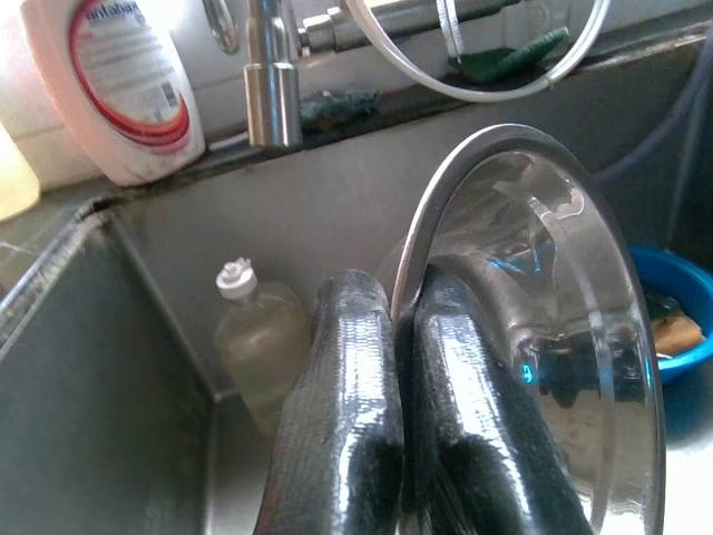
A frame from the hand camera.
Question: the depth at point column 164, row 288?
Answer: Roughly 362 mm from the viewpoint.

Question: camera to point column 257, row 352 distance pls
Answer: Its depth is about 339 mm.

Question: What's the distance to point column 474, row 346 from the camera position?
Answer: Close to 66 mm.

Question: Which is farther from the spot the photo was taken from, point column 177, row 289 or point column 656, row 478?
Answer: My answer is point column 177, row 289.

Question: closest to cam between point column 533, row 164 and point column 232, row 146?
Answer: The nearer one is point column 533, row 164.

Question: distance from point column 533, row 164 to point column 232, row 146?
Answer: My estimate is 276 mm.

